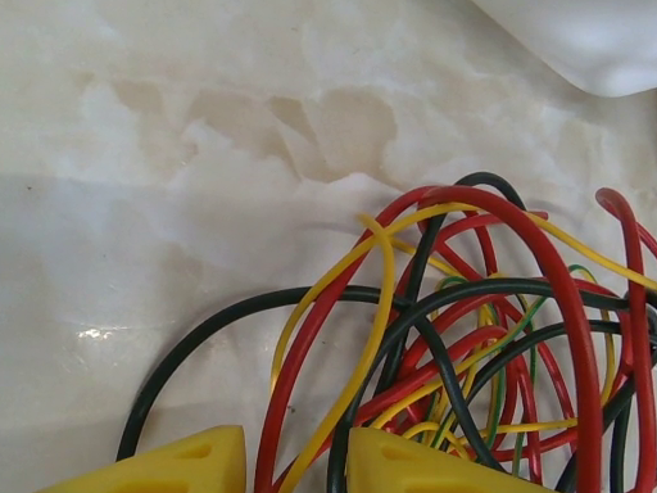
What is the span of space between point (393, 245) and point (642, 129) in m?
0.155

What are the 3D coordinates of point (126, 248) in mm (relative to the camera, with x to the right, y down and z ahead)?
(-41, 0, 99)

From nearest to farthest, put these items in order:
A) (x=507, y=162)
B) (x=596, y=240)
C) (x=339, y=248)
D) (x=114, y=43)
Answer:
1. (x=114, y=43)
2. (x=339, y=248)
3. (x=507, y=162)
4. (x=596, y=240)

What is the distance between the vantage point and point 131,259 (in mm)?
100

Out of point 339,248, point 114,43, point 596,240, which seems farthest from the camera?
point 596,240

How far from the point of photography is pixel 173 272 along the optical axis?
104 millimetres

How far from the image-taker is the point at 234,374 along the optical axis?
0.109 metres

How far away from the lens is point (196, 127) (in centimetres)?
11.1

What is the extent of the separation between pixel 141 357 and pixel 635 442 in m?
0.188

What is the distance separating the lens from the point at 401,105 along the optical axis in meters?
0.147

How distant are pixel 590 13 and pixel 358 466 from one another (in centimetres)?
14.2

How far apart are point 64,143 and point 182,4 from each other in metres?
0.043

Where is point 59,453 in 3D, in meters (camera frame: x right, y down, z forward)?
(-0.050, 0.038, 0.088)

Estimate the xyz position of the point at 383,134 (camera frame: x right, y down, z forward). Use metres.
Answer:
(0.015, -0.031, 0.142)

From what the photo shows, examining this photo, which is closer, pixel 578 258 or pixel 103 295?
pixel 103 295

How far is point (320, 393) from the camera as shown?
0.396 ft

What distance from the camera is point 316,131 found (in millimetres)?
129

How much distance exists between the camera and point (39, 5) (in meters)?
0.096

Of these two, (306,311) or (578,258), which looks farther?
(578,258)

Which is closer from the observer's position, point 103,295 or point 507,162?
point 103,295

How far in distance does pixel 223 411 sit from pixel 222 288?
0.027 metres

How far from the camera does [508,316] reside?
0.490 ft
